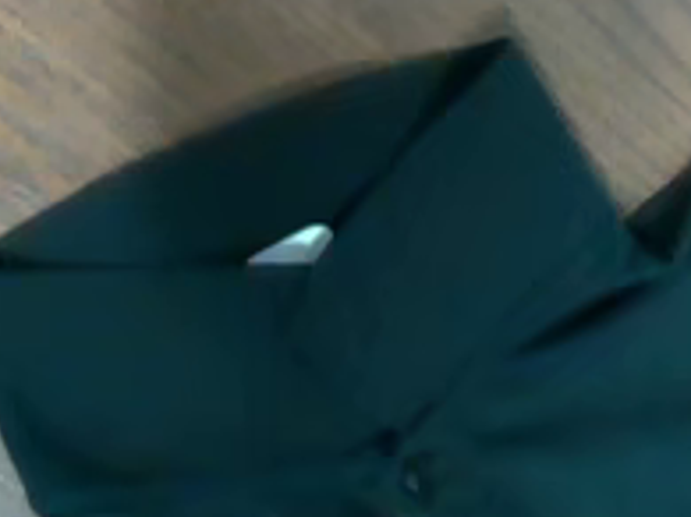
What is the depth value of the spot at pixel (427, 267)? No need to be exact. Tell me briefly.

Its depth is about 34 centimeters.

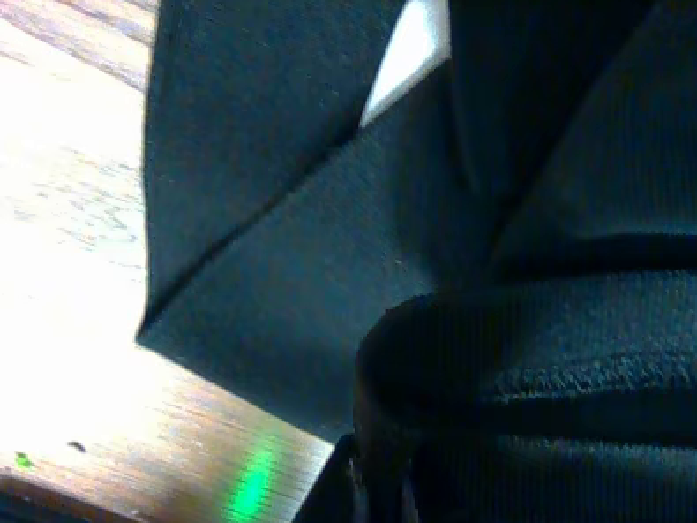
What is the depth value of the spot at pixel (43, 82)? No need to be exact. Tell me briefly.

Its depth is about 12 centimeters.

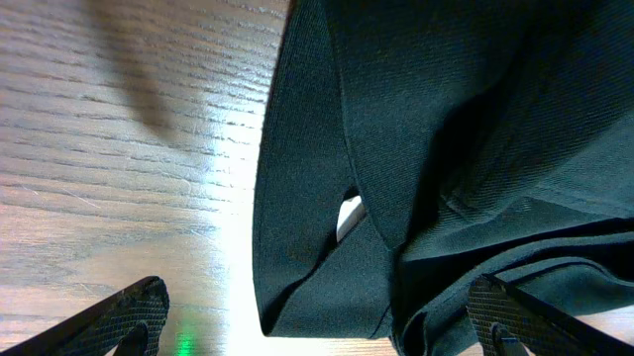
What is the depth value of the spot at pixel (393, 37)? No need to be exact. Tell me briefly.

Its depth is about 9 centimeters.

